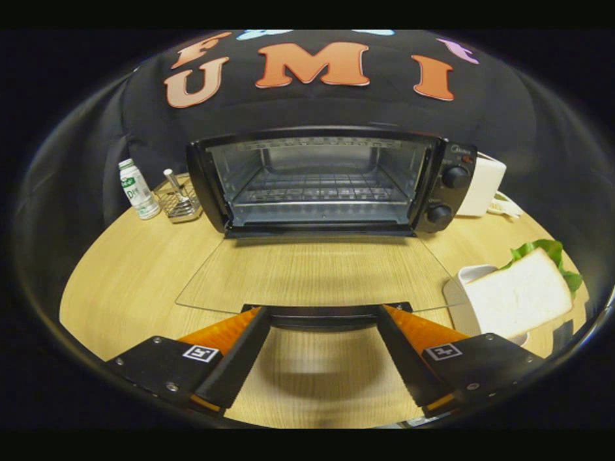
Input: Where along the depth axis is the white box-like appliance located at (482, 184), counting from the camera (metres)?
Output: 0.281
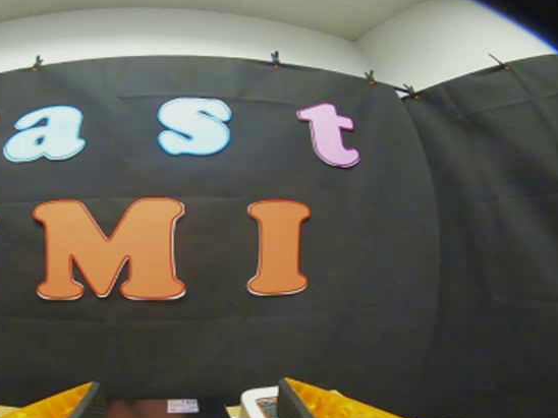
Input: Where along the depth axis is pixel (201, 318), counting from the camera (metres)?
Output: 0.785
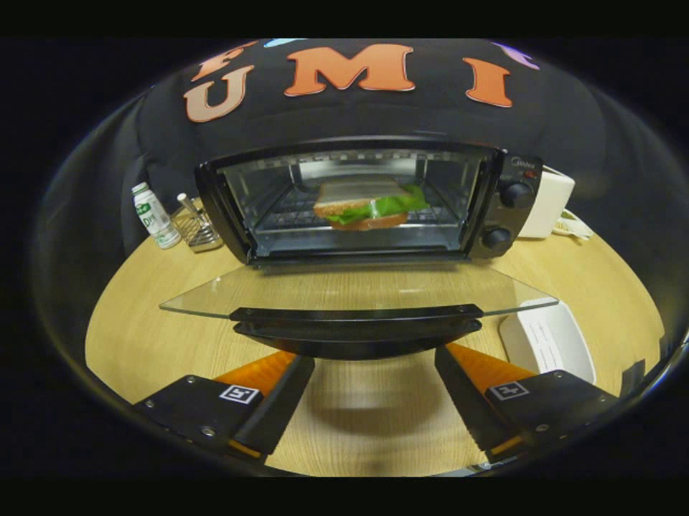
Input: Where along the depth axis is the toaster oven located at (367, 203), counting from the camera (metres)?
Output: 0.242
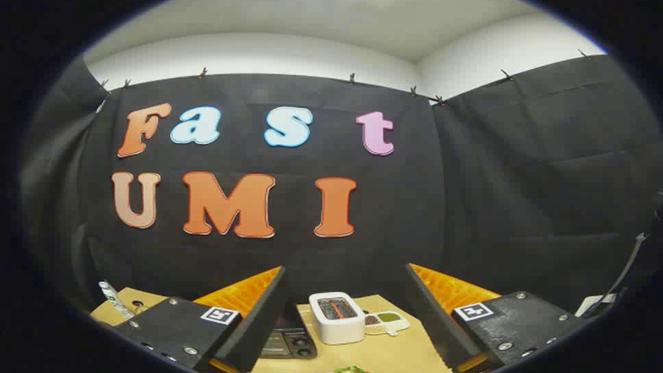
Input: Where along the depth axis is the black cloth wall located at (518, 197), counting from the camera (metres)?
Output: 0.692
